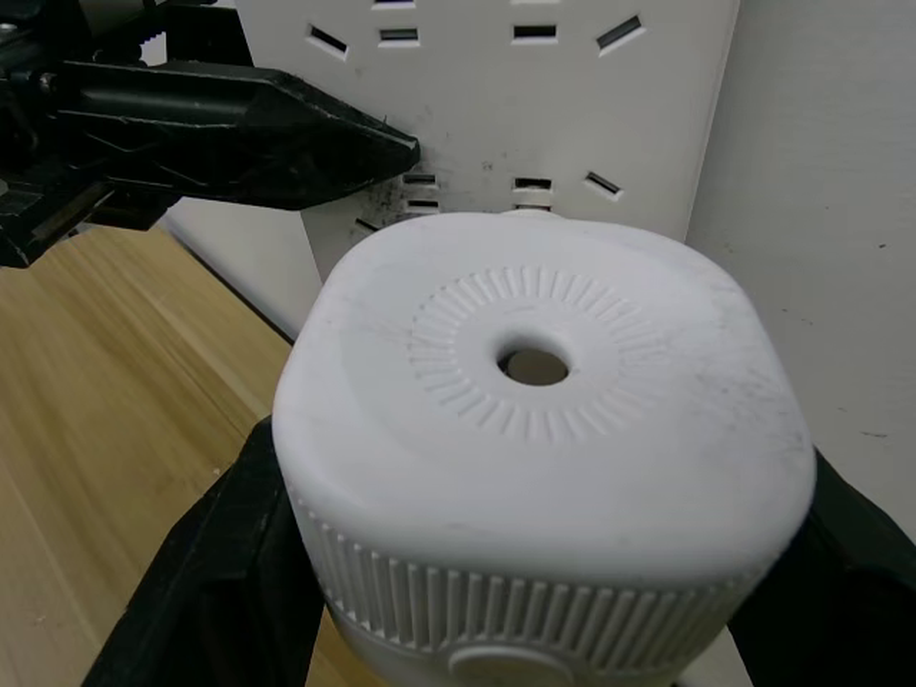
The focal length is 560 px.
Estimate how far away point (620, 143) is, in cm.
10.7
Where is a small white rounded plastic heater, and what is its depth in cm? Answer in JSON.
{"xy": [541, 435], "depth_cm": 6.0}
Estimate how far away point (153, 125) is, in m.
0.112
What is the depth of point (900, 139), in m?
0.102
